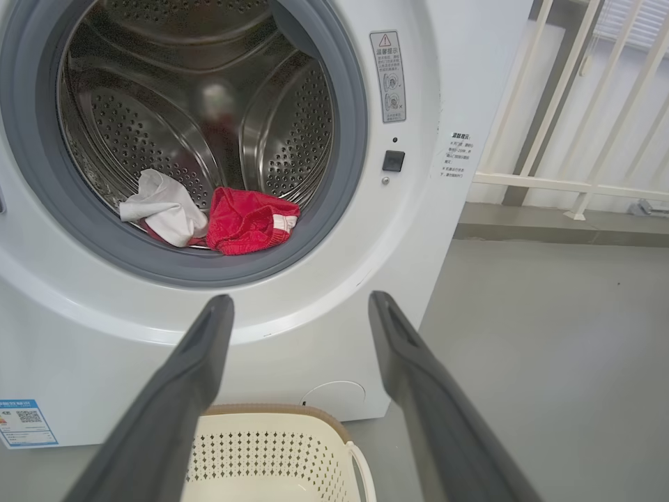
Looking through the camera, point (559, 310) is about 1072 mm away.
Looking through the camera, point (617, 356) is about 904 mm away.
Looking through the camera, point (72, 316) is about 358 mm away.
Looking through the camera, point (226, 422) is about 440 mm away.
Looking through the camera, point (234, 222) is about 458 mm away.
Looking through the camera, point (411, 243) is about 421 mm away.
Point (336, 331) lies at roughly 464 mm from the camera.
